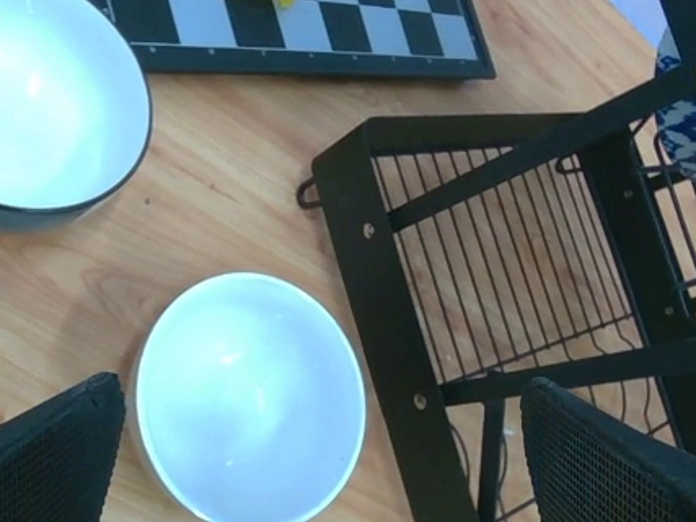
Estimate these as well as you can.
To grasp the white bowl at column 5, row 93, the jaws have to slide left.
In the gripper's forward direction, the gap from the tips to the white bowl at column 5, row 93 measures 19 cm.
